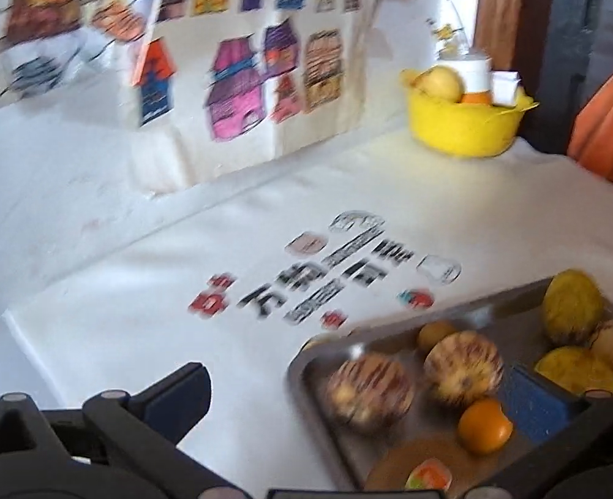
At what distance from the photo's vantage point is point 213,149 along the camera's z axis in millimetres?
477

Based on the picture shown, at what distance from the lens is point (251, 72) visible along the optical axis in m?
0.475

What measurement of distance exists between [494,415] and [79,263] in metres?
0.388

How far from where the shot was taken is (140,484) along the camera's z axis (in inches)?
2.40

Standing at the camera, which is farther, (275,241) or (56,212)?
(275,241)

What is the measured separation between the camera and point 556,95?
0.825m

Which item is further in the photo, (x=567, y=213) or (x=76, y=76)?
(x=567, y=213)

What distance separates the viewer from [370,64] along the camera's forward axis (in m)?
0.630

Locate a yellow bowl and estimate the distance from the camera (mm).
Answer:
[465,127], 598 mm

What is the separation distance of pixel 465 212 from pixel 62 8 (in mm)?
481

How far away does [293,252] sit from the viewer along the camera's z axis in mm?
446

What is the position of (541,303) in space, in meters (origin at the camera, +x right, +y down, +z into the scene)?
(0.215, 0.049, 0.377)

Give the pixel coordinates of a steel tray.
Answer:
[315, 372]

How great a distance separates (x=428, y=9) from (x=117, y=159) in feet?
1.832

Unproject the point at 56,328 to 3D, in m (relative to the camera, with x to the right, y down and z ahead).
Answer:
(-0.216, 0.066, 0.345)

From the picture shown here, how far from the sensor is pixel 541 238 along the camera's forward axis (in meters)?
0.475

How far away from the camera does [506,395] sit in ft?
0.407

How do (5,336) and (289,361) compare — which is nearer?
(289,361)

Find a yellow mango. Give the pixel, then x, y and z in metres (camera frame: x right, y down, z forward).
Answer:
(572, 308), at (0.208, 0.046, 0.313)

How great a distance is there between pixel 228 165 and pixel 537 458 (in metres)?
0.467
